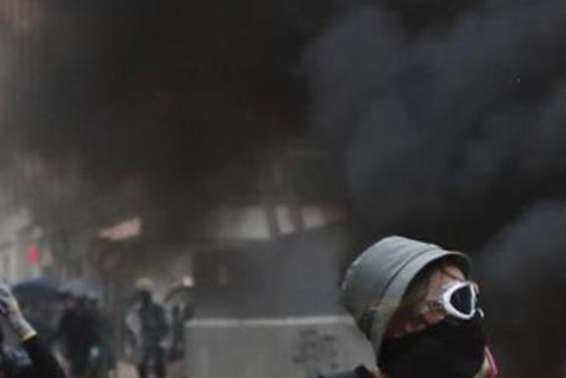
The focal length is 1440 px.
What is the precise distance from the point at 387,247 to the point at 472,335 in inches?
7.8

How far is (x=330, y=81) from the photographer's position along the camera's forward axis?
30.1 ft

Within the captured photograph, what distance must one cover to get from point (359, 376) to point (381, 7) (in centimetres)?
710

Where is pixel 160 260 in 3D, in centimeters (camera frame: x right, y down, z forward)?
(-90, 53, 1070)

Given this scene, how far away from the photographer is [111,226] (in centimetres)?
1036

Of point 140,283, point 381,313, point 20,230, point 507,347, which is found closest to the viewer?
point 381,313

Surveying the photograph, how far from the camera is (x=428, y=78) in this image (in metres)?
9.04

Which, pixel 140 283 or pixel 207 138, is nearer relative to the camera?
pixel 207 138

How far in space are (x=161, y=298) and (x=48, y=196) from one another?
11.8 feet

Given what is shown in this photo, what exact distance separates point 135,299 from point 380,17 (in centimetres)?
553

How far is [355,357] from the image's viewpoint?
908 centimetres

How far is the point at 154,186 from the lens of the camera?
9110 millimetres

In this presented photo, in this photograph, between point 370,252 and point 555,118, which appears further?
point 555,118

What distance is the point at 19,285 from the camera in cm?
1252

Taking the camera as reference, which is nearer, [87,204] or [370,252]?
[370,252]

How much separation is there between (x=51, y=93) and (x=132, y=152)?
0.64 m

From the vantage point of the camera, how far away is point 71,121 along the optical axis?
8.71 m

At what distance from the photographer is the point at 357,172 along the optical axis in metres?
8.83

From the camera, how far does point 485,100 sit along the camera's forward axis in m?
8.74

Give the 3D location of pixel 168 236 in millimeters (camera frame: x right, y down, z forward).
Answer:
(-764, 319, 9744)

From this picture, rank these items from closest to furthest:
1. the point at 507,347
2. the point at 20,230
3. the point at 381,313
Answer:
the point at 381,313 → the point at 507,347 → the point at 20,230

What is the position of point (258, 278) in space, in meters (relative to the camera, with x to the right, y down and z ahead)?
(-0.18, 0.64, 10.24)

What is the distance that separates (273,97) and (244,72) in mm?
241
